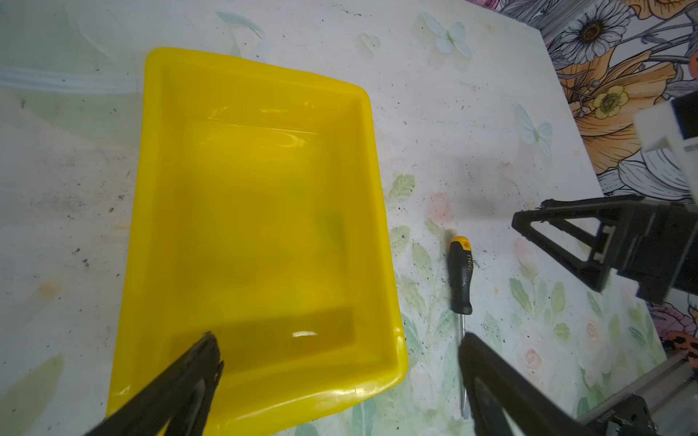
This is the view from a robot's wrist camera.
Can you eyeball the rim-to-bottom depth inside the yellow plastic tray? 0.072 m
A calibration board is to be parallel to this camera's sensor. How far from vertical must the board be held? 63 deg
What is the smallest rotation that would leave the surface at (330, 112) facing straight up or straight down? 89 deg
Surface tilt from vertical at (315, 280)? 89 deg
